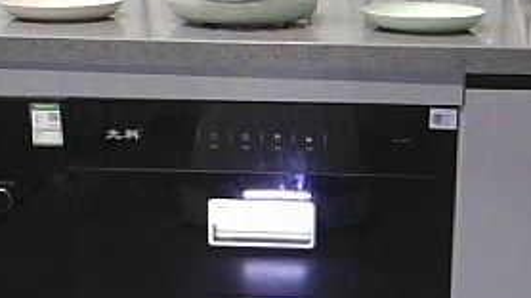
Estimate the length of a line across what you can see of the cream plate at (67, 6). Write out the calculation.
Actual size ≈ 18.5 cm
Opposite edges: (0, 6), (121, 6)
Size in pixels = 121 - 0 = 121 px
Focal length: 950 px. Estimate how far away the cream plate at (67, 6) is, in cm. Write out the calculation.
Distance = focal length * actual size / size in pixels = 950 * 18.5 / 121 = 145.2 cm
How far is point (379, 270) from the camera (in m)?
1.458
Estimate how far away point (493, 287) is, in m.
1.459
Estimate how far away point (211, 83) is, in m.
1.388
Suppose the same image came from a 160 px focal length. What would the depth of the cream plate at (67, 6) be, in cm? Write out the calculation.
Distance = focal length * actual size / size in pixels = 160 * 18.5 / 121 = 24.5 cm
